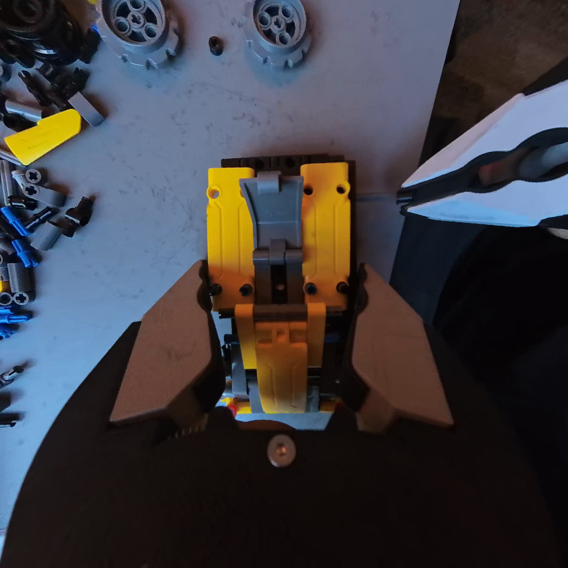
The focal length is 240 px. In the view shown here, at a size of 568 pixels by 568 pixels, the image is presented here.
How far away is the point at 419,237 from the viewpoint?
27.6 centimetres

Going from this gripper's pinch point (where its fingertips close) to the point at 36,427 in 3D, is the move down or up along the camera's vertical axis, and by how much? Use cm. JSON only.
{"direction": "down", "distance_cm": 10.1}

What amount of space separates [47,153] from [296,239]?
0.481ft

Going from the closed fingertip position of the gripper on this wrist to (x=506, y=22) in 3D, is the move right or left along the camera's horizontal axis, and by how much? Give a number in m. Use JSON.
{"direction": "right", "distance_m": 0.813}

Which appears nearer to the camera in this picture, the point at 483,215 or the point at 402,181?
the point at 483,215

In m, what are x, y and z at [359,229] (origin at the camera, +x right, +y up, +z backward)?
(0.052, 0.038, -0.164)

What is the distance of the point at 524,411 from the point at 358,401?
21.9 cm

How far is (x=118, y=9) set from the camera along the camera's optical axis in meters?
0.122

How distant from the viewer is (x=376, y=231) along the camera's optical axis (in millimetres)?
167

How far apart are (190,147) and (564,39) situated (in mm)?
1626

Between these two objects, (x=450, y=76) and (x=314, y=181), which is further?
(x=450, y=76)

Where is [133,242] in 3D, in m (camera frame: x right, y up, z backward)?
(-0.090, 0.025, -0.143)

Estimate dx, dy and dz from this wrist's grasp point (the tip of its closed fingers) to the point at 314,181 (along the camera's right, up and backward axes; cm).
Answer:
(1.5, 3.7, 3.2)

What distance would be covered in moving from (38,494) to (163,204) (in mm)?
134

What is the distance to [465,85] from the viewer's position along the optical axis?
867mm

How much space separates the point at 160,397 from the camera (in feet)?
0.209

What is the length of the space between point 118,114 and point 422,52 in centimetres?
19.6

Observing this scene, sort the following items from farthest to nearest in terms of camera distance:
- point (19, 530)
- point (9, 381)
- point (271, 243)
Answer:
point (9, 381) → point (271, 243) → point (19, 530)

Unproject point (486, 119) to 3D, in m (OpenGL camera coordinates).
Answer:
(0.103, 0.084, -0.122)

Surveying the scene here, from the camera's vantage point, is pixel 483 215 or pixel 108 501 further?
pixel 483 215

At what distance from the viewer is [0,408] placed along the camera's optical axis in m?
0.136

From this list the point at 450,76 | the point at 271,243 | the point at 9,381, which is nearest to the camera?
the point at 271,243

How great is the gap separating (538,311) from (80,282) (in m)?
0.347

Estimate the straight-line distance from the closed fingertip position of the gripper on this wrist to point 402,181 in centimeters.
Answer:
10.1

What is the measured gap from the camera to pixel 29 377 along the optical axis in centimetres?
14.1

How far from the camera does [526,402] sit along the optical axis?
19.1cm

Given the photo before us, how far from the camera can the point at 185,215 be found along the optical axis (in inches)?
5.76
